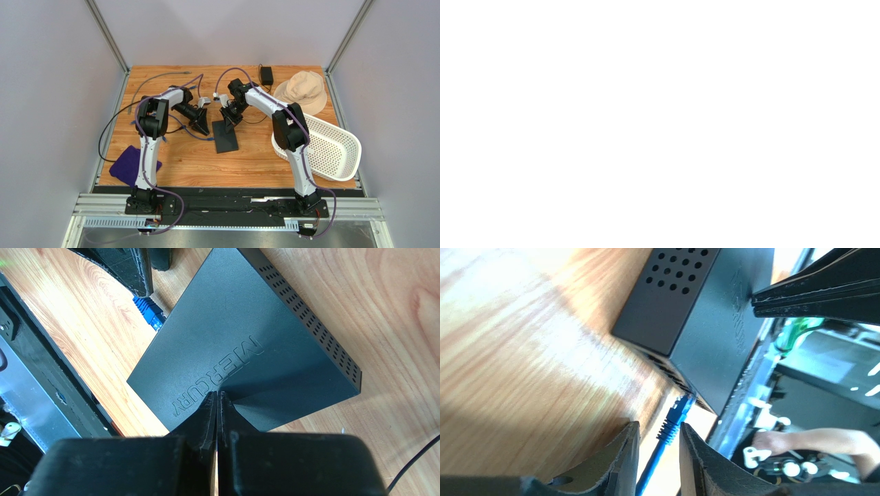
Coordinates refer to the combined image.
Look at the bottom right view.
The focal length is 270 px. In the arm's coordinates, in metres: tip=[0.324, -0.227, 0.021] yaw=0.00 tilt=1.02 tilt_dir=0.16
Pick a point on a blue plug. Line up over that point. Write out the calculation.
Blue plug: pixel (674, 417)
Where the gripper would land: (639, 421)
Offset right in the picture ≈ 0.016 m
Offset up in the picture ≈ -0.004 m
Picture right, in the arm's axes = (cos(yaw), sin(yaw)) = (cos(0.00), sin(0.00)) = (1.000, 0.000)
Picture up, in the arm's axes = (-sin(yaw), cos(yaw)) = (0.000, 1.000)
Move = offset right * picture right + offset up * picture up = 0.016 * (1.000, 0.000) + (-0.004) * (0.000, 1.000) = (0.016, -0.004) m
Goal = tip + move = (0.324, -0.227) + (0.016, -0.004) = (0.340, -0.231) m
Length of the move = sqrt(0.016^2 + (-0.004)^2) = 0.016 m
Lined up before moving (within 0.02 m)? 0.016 < 0.02, so yes
